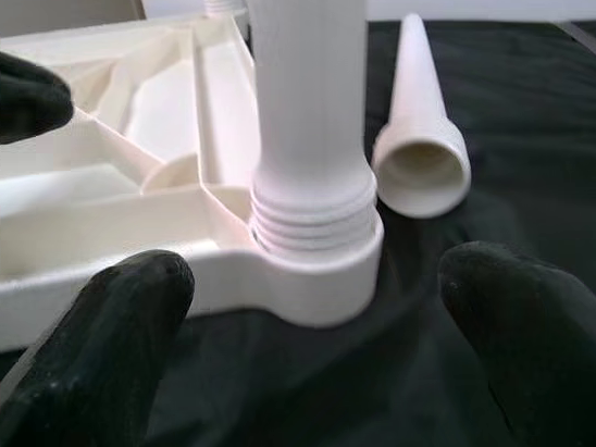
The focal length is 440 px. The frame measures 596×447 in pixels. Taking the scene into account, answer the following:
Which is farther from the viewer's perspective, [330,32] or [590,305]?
[330,32]

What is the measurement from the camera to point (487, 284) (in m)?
0.084

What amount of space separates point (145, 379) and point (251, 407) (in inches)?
3.51

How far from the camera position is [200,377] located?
0.162m

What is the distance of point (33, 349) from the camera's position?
0.060 metres

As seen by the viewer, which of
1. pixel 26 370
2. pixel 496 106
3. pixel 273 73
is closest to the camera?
pixel 26 370

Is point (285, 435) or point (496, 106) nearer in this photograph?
point (285, 435)

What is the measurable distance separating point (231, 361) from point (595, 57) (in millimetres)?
542

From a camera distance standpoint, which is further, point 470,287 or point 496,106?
point 496,106

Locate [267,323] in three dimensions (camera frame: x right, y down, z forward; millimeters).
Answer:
(-13, 42, 182)

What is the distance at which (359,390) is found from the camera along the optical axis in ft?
0.517

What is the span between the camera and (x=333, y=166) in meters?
0.146

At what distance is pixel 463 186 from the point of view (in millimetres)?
239

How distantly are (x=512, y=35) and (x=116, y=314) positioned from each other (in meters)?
0.615

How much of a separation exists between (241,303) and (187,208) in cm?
5.1

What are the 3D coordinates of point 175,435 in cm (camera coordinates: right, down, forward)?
(-4.1, 7.1, 14.4)

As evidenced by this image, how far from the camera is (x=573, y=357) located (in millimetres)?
63

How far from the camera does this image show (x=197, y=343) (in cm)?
17.4

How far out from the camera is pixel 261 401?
15.4 cm

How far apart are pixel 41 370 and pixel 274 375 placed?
0.376 ft

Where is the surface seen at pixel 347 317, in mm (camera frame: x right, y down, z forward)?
(21, 39, 184)

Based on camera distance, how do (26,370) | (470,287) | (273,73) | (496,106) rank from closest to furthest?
(26,370) < (470,287) < (273,73) < (496,106)

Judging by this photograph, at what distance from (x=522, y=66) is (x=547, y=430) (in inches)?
19.70
